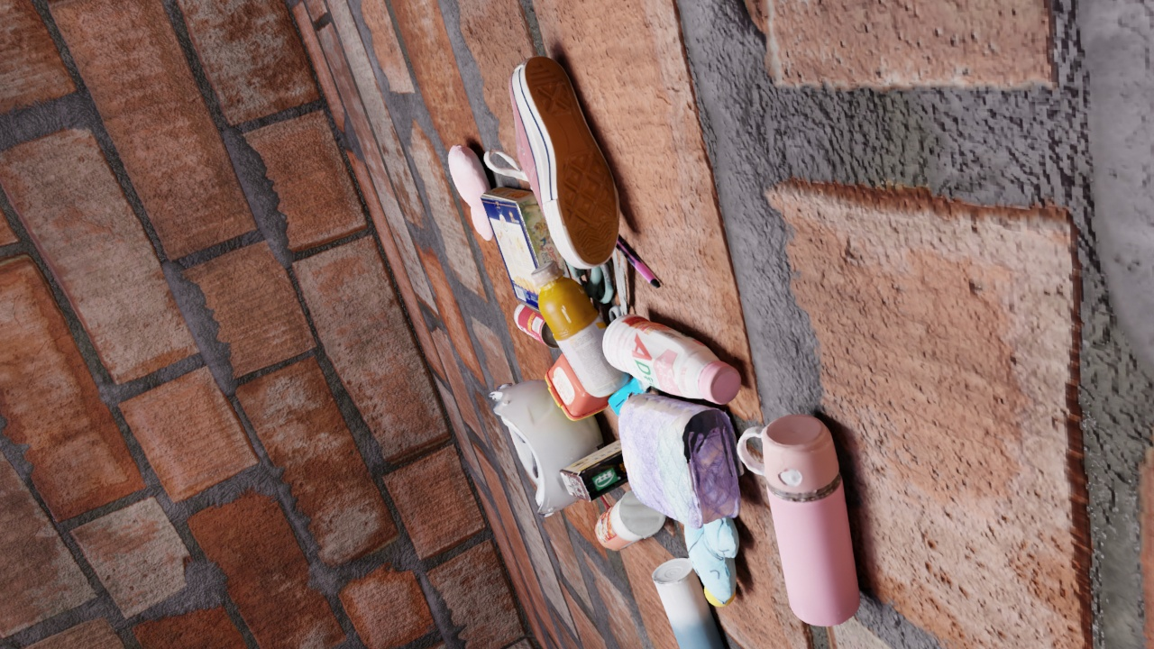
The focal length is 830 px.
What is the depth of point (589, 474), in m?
1.163
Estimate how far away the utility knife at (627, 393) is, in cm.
110.4
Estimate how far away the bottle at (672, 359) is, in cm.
89.2
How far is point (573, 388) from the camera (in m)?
1.167
